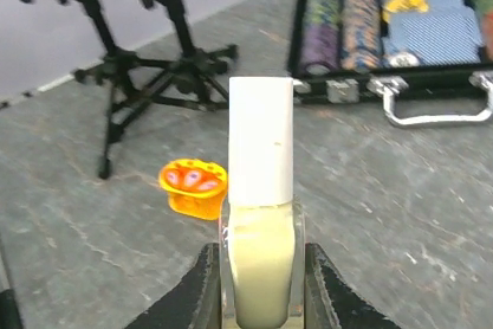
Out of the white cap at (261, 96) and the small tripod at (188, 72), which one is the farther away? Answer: The small tripod.
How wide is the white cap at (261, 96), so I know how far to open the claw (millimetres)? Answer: About 15 millimetres.
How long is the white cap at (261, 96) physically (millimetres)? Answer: About 30 millimetres.
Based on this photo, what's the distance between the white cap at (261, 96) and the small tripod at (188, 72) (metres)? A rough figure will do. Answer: About 0.39 metres.
